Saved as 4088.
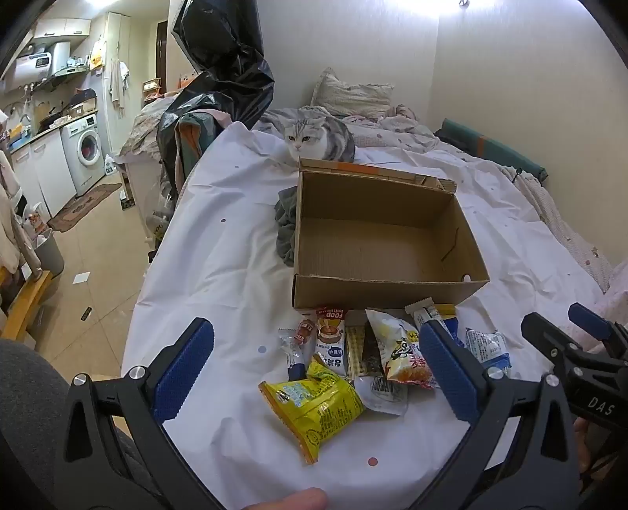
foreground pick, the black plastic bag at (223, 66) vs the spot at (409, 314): the spot at (409, 314)
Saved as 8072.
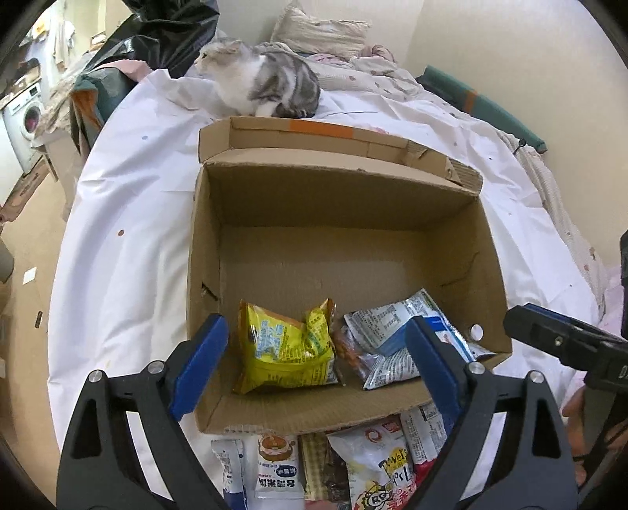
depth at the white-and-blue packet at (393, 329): 204 millimetres
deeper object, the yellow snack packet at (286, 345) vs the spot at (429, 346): the yellow snack packet at (286, 345)
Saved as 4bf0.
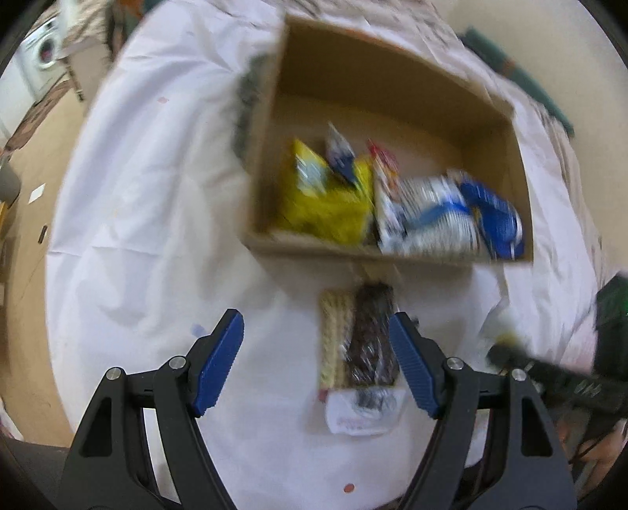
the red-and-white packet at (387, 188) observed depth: 209 millimetres
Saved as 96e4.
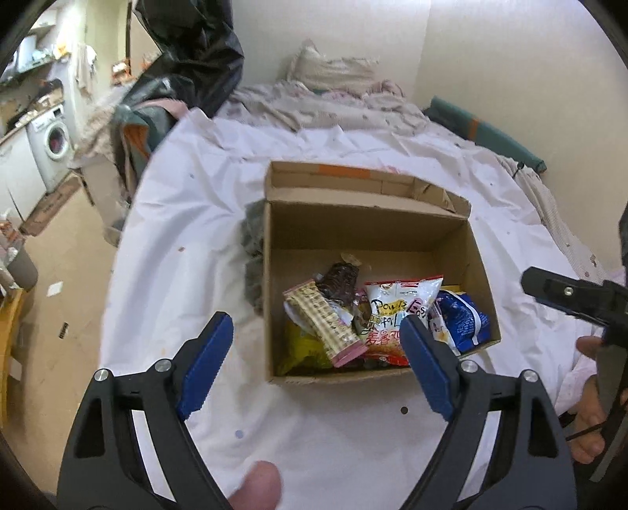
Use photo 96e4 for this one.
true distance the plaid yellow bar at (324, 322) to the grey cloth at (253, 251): 183 millimetres
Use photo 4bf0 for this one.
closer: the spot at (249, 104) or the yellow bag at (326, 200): the yellow bag at (326, 200)
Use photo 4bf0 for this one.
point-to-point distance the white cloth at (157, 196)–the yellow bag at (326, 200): 162 millimetres
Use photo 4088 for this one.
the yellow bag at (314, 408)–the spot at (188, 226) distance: 371 millimetres
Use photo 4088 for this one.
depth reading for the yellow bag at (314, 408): 175 millimetres
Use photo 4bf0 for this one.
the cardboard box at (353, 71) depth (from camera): 185 millimetres
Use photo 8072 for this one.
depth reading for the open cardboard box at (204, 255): 163 millimetres
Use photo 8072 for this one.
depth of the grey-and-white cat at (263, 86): 396 millimetres
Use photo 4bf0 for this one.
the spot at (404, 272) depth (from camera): 228 millimetres
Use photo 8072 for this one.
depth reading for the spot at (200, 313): 142 millimetres
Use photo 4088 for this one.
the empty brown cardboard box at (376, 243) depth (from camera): 420 millimetres
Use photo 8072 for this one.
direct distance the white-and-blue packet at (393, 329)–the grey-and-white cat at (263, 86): 480 millimetres
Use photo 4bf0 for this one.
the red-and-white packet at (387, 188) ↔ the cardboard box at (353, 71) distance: 123 millimetres
